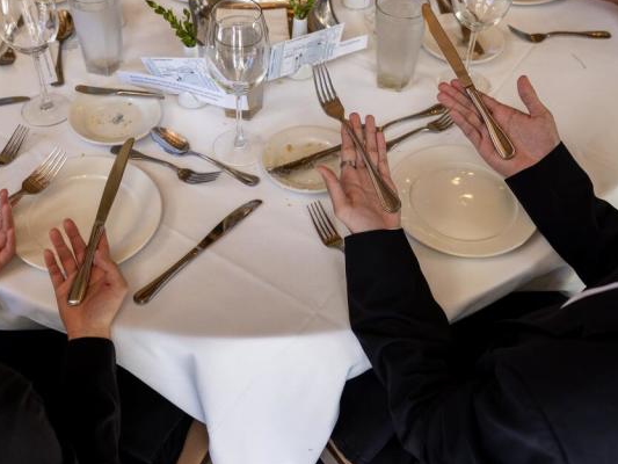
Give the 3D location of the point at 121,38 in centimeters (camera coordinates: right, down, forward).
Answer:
(-32, -33, 135)

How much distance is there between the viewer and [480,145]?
3.93ft

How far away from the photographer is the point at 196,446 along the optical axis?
48.1 inches

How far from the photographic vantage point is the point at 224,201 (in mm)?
1161

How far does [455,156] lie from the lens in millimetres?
1245

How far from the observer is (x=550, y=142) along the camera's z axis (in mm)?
1192

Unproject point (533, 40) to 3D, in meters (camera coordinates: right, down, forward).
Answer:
(0.40, -0.35, 1.44)

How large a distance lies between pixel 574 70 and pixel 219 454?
2.87 ft

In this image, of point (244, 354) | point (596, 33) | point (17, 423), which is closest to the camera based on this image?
point (17, 423)

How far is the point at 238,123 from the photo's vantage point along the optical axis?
1235mm

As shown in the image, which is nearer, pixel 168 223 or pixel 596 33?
pixel 168 223

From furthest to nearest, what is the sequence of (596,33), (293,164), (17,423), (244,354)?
(596,33)
(293,164)
(244,354)
(17,423)

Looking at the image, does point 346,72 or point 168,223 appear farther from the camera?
point 346,72

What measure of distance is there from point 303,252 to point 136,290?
0.76ft

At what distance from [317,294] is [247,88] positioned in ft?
1.16

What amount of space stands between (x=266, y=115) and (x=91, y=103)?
0.94 ft

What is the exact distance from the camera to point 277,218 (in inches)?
44.9

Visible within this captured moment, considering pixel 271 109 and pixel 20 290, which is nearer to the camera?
pixel 20 290

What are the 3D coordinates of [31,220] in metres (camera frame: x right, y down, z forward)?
(-0.39, -0.02, 1.12)

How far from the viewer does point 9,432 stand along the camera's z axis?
791 millimetres

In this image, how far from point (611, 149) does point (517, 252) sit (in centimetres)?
28

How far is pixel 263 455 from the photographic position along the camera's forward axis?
116cm

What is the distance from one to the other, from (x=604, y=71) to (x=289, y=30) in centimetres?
55
